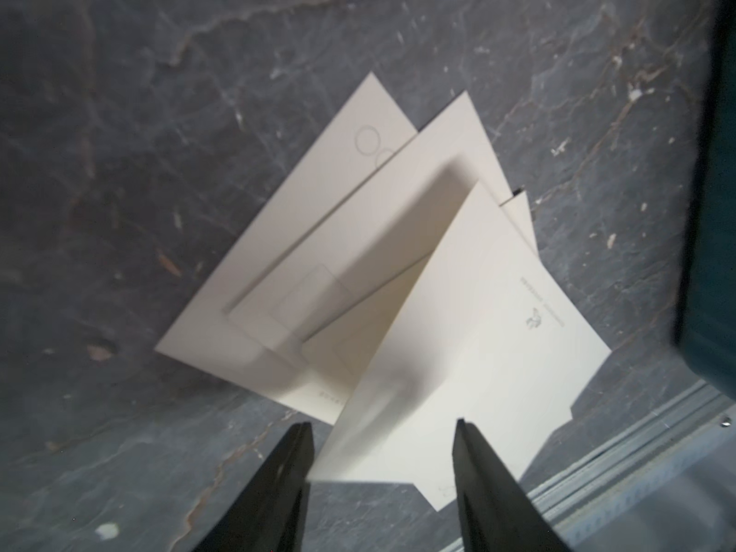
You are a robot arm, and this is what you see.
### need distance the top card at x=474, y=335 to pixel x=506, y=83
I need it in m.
Somewhere around 0.078 m.

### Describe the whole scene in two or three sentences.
Several white or cream cards lie in an overlapping pile on a dark grey, marble-patterned surface with pale and brownish veins. Two dark gripper fingers reach in from the bottom edge near the top card. A dark teal object is partly visible at the right edge, and a metallic strip runs across the lower right corner.

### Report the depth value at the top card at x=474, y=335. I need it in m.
It's roughly 0.114 m from the lens.

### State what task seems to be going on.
Picking up cards from a pile

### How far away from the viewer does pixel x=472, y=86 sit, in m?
Roughly 0.087 m.

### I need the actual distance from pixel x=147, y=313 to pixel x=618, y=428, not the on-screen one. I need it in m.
Straight line: 0.275 m.

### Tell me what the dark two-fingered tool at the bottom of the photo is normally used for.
It is normally used for grasping and moving objects.

